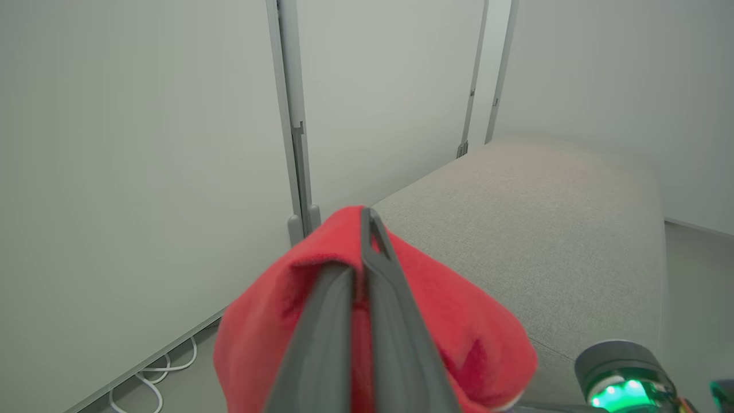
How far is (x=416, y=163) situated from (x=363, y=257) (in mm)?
1223

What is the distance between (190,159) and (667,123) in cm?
149.8

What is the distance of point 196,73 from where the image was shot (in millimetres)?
522

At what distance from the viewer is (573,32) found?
1.065 m

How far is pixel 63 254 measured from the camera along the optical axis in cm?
44.0

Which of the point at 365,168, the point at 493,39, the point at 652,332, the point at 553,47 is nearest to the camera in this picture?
the point at 652,332

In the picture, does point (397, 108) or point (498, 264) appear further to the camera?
point (397, 108)

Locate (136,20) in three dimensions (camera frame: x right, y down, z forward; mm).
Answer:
(-372, -289, 428)

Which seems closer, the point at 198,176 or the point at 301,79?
the point at 198,176

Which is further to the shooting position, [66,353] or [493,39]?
[493,39]

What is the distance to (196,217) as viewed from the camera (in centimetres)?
60.3

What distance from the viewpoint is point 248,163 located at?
0.660 m

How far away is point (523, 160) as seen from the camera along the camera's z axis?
0.847m

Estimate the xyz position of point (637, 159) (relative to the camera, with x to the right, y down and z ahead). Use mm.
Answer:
(1051, -157, 1045)

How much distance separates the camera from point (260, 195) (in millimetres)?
716

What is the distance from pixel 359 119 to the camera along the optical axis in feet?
2.957

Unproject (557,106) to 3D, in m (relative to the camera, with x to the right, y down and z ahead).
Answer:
(0.832, -0.405, 1.201)

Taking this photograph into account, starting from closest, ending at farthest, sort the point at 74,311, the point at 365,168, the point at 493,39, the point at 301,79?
the point at 74,311 < the point at 301,79 < the point at 365,168 < the point at 493,39

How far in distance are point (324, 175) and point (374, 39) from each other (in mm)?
437

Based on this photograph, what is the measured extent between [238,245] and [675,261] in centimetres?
136.8

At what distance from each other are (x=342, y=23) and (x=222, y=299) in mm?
786

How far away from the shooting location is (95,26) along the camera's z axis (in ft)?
1.286

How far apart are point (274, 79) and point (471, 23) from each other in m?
1.003
